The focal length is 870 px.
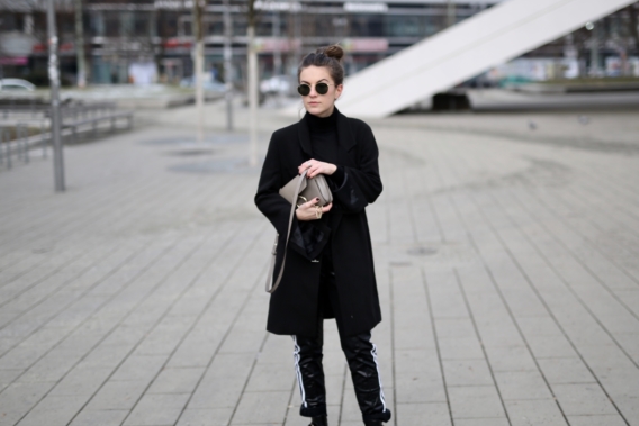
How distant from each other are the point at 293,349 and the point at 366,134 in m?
2.40

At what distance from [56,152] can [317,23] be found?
6110 cm

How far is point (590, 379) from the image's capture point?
520cm

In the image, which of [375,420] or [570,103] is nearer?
[375,420]

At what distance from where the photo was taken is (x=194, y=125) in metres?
29.8

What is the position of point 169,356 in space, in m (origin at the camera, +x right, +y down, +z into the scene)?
(-1.02, 0.98, 5.92)

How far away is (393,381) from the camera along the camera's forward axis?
17.4ft

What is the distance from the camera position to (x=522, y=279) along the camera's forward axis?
7.73 meters

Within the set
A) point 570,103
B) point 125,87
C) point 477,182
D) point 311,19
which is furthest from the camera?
point 311,19

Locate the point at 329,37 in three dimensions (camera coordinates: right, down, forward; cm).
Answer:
(80, -1467, 7301)

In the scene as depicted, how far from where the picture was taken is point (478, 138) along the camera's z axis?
70.6 feet

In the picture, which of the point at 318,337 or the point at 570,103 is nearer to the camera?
the point at 318,337

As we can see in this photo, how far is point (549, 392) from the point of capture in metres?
5.02

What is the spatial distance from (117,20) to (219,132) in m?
45.8

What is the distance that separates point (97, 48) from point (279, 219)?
3088 inches

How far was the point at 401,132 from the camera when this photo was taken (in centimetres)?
2383

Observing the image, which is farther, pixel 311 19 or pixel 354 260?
pixel 311 19

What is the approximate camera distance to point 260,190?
4055mm

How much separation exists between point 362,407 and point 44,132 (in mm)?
20383

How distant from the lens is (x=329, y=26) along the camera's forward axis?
243 ft

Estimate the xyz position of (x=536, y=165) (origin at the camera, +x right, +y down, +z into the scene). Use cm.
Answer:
(393, -86, 1574)

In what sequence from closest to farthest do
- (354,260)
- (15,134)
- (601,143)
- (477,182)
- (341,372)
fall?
(354,260) → (341,372) → (477,182) → (601,143) → (15,134)

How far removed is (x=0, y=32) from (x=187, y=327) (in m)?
53.2
